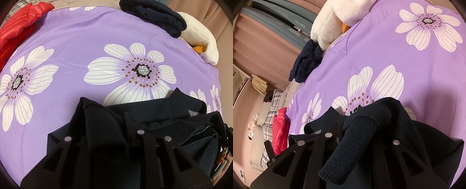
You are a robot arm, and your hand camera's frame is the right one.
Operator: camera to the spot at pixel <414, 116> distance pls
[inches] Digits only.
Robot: 4.1
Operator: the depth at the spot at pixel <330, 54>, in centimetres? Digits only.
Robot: 39.0
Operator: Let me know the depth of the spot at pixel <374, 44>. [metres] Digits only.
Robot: 0.253
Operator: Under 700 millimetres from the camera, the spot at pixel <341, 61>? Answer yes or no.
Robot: yes
